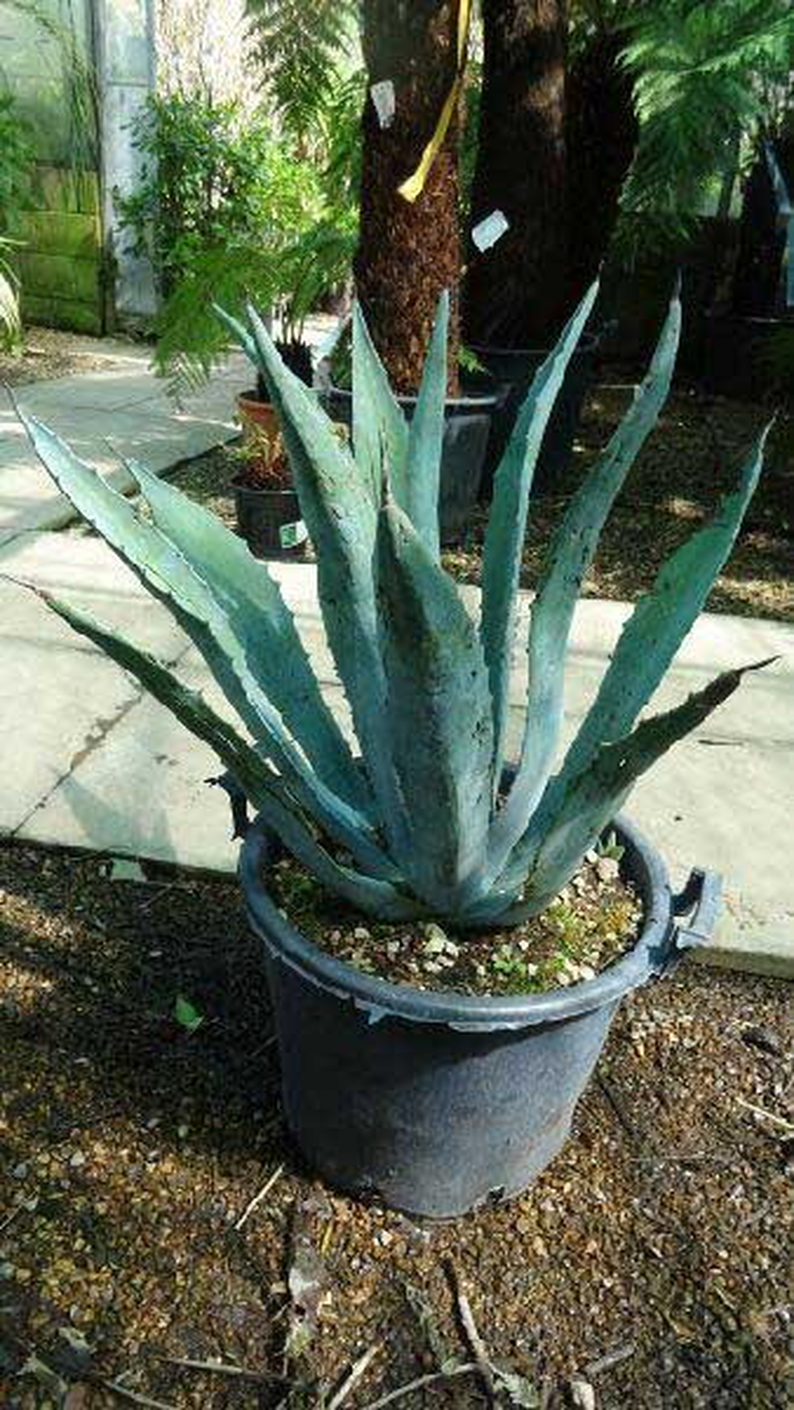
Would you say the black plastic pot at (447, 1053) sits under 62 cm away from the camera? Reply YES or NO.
NO.
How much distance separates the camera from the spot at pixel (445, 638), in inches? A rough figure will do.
51 in.
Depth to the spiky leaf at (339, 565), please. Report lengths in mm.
1518 mm.
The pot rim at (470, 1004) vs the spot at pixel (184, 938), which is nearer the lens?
The pot rim at (470, 1004).
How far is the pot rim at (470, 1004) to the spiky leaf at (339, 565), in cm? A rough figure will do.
43 cm.
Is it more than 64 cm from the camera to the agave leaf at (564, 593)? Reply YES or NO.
YES.
